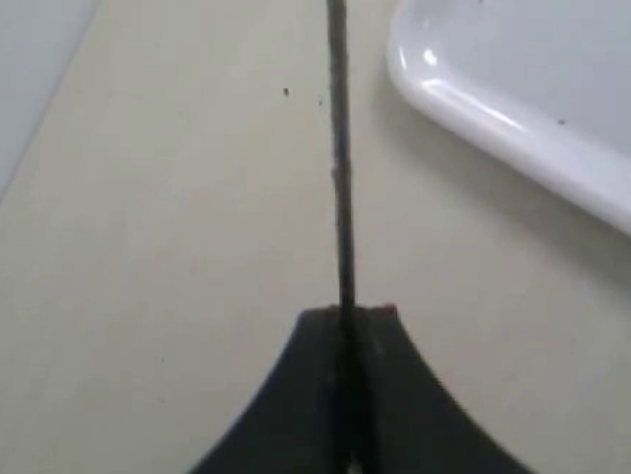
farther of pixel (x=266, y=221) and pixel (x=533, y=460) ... pixel (x=266, y=221)
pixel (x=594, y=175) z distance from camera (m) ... 0.21
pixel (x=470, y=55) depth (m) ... 0.24
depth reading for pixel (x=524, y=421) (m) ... 0.21
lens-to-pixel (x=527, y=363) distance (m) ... 0.22
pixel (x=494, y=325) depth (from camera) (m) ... 0.22
